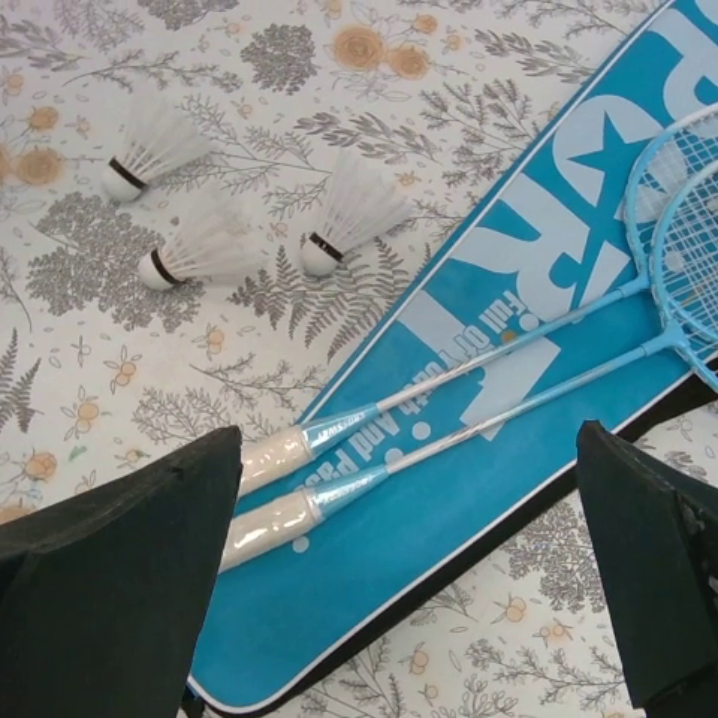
Prompt: How far do the fingertips need to slide left or right to match up with the cover at (x=533, y=255)? Roughly is fine.
Response: 0.08 metres to the right

Prompt: Does the TCP fall short of the cover at (x=533, y=255) after 0.31 metres along its heading?
Response: no

